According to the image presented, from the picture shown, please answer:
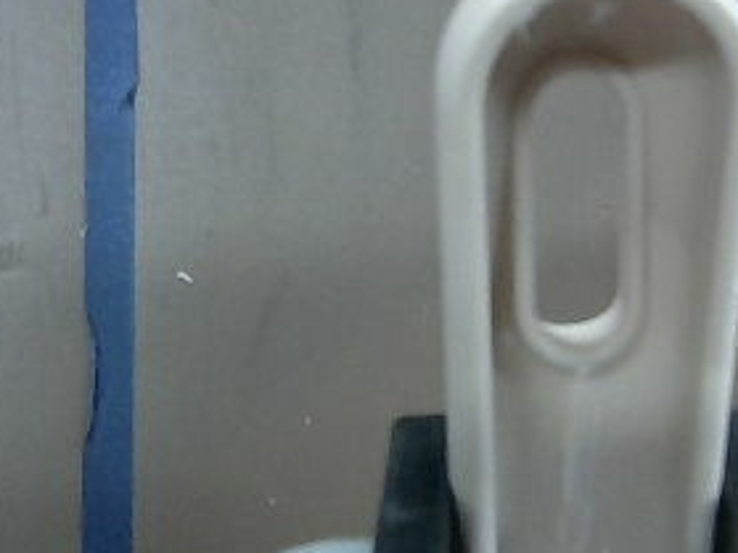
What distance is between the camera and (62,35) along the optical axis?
0.834 ft

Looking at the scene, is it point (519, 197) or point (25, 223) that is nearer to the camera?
point (519, 197)

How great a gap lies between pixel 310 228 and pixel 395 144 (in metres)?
0.02

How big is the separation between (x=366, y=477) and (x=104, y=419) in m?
0.05

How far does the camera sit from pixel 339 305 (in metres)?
0.25

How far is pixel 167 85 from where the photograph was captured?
254 millimetres

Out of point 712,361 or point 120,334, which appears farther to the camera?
point 120,334

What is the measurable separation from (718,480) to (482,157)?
0.159 ft

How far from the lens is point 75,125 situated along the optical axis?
25.4 centimetres

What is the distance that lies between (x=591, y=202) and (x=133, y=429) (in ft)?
0.34

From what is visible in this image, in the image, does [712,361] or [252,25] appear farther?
[252,25]

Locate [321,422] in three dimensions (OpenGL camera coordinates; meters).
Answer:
(-0.009, -0.029, -0.254)

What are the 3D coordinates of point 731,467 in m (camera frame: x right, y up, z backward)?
(0.041, -0.022, -0.139)

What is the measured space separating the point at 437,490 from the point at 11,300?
0.14m

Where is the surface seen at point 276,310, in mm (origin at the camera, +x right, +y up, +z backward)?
(-18, -7, -254)

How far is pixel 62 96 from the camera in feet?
0.83

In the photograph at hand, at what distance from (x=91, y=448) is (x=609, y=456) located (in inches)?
5.25

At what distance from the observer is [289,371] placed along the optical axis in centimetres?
25.4

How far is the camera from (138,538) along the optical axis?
0.26 m

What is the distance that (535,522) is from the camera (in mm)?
159

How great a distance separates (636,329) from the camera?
14.8 centimetres
